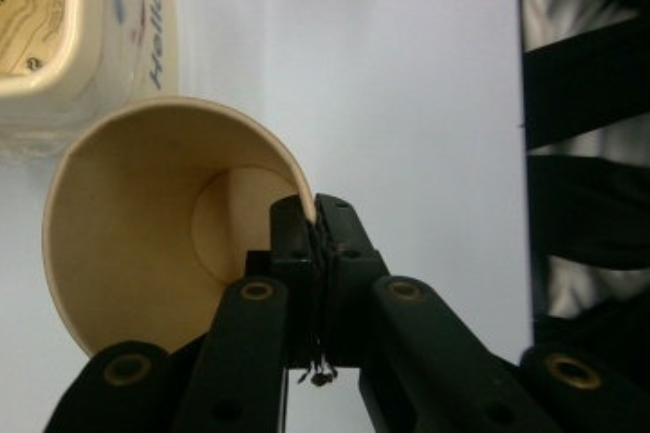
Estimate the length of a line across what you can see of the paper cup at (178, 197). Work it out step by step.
Physical size ≈ 7.5 cm
Opposite edges: (61, 316), (254, 121)
Size in pixels = sqrt((254 - 61)^2 + (316 - 121)^2) = 274 px
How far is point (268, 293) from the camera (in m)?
0.074
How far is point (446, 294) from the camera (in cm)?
28.6
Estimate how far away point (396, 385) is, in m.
0.066
